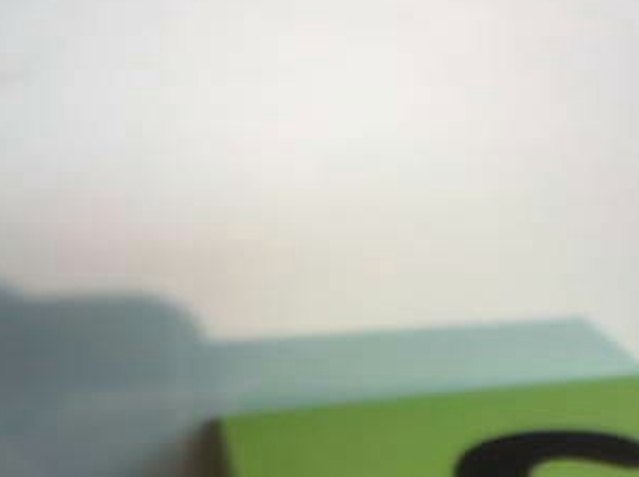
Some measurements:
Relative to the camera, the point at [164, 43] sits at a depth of 4 in.
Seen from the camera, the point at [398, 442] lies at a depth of 4 in.
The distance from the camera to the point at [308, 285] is 4 in.
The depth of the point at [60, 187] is 4 in.
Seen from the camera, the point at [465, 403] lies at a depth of 4 in.
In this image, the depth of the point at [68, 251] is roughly 4 in.
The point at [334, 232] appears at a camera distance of 4 in.
